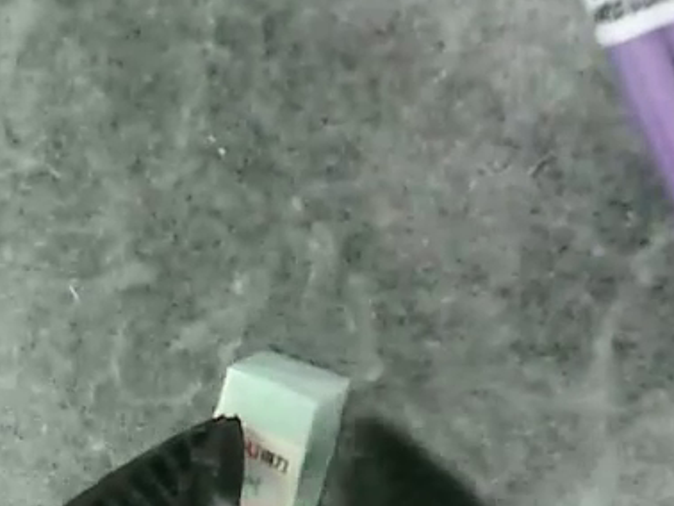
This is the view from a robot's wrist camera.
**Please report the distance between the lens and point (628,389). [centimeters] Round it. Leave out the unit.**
13

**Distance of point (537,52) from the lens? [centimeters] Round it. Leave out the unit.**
12

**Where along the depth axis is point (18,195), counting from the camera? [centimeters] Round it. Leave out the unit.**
13

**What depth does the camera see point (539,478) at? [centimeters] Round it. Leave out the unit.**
13

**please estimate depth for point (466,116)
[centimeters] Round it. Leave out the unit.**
12

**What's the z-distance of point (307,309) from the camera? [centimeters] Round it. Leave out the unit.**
13

